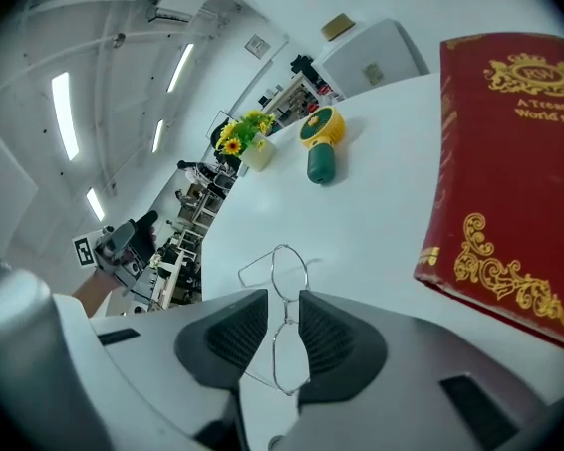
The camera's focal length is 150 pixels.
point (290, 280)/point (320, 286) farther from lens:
Point (290, 280).
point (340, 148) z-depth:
20.6 cm.
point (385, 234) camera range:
10.9 cm.
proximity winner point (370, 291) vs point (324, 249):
Point (370, 291).
